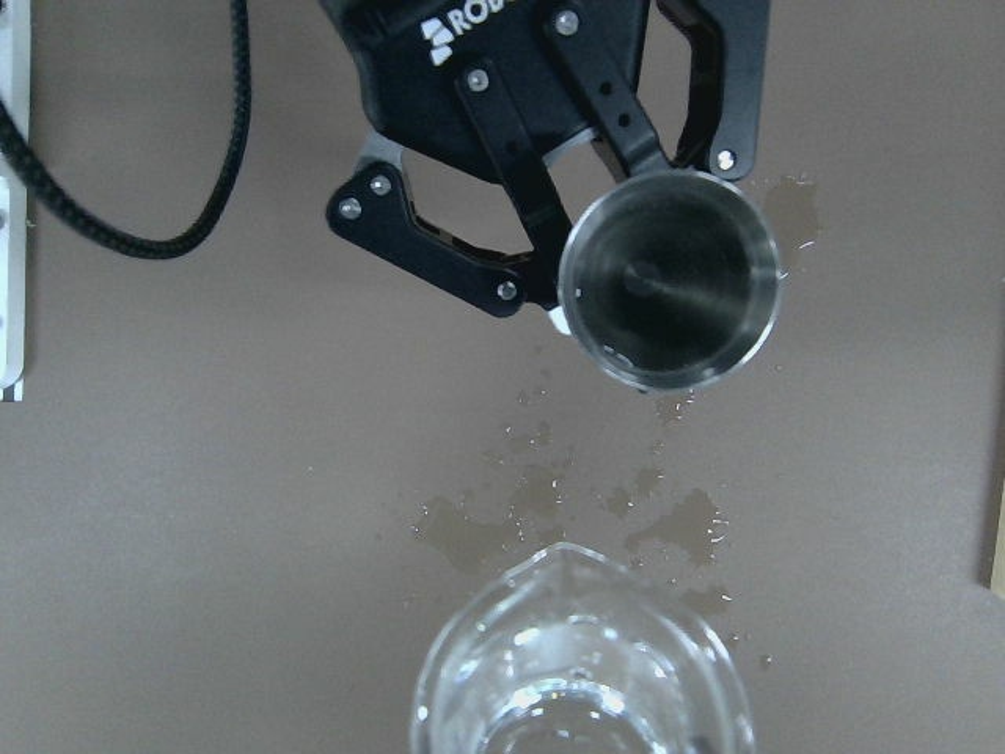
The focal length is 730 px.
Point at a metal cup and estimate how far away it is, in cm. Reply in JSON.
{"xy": [668, 275], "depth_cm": 18.4}
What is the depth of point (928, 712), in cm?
41.9
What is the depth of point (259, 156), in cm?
41.6
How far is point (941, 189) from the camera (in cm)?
39.6
